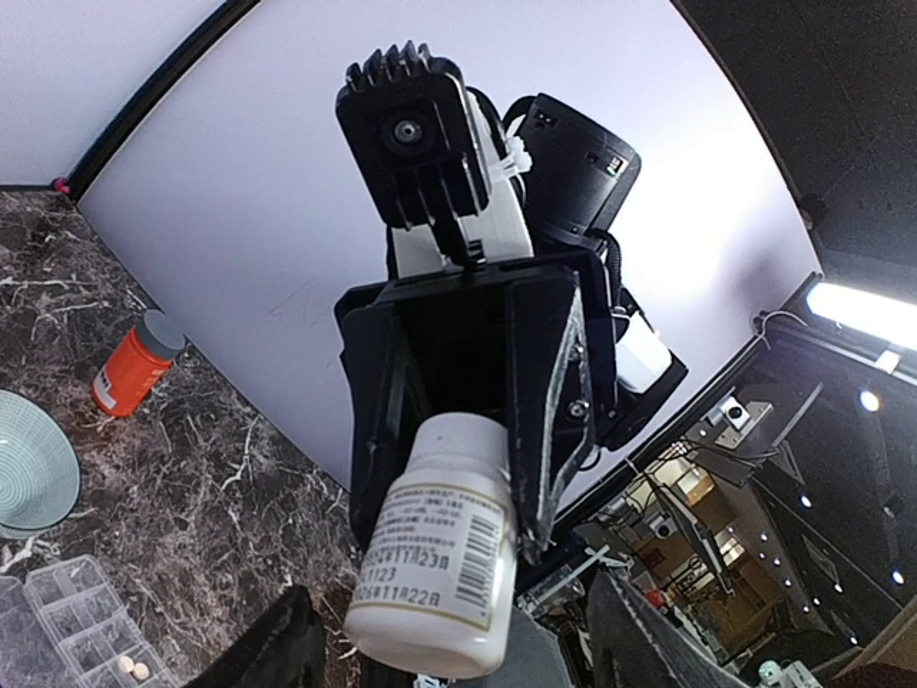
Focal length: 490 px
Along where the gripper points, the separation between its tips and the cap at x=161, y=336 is 0.307 m.
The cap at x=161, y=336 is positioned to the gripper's left.
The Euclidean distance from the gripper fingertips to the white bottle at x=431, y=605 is 0.013 m.
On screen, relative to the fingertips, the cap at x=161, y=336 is higher.
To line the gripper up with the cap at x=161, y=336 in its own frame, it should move 0.267 m to the left and 0.068 m down.
